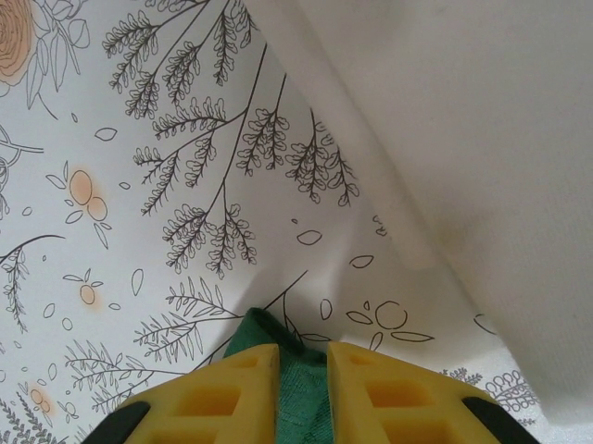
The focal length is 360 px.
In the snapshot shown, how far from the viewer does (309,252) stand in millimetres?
98

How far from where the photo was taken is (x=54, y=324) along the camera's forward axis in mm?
154

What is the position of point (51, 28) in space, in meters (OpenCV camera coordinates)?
(-0.081, -0.063, 0.116)

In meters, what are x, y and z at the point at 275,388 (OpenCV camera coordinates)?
(-0.006, 0.039, 0.084)

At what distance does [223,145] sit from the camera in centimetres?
10.1

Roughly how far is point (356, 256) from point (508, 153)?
0.046 m

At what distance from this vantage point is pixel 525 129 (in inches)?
2.11

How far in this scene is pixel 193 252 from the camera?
0.375 feet

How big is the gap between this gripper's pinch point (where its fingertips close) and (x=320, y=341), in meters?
0.011

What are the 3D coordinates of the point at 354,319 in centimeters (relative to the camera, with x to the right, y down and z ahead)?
(1.5, 2.6, 9.8)

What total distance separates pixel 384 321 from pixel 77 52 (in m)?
0.125

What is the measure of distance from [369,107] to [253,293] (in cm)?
6.8

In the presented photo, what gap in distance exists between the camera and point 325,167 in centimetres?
9.1

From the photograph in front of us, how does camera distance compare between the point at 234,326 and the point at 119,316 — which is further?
the point at 119,316

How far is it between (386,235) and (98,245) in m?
0.104

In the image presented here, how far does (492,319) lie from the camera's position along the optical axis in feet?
0.216

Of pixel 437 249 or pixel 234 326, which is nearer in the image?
pixel 437 249

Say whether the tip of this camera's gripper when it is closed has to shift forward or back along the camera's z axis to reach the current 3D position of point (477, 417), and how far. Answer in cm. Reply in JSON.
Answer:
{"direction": "back", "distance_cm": 3.6}

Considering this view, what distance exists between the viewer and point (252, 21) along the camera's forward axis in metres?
0.090

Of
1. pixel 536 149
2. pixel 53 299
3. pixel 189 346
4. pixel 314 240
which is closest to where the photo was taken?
pixel 536 149

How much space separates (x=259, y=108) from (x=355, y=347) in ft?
0.212

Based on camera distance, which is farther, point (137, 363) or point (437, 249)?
point (137, 363)

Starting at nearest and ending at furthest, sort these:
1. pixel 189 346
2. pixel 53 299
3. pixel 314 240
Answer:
pixel 314 240
pixel 189 346
pixel 53 299

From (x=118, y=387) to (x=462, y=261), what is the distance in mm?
145

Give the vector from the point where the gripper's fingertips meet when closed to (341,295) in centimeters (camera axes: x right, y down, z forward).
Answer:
(1.0, -1.6, 0.4)

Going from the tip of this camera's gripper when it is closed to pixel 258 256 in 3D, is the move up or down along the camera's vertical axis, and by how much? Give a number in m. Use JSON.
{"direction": "up", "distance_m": 0.025}

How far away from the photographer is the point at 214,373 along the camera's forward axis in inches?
2.91
